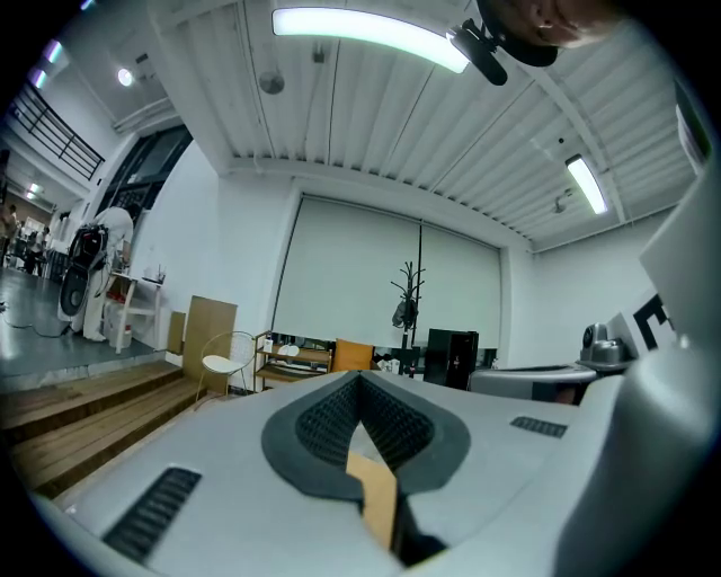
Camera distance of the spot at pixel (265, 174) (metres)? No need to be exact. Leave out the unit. 1.9
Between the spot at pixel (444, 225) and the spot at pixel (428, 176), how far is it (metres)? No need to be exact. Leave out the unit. 0.9
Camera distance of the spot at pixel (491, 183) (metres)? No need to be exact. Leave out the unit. 1.7
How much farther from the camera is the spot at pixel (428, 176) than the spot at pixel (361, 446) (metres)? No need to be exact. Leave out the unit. 0.9
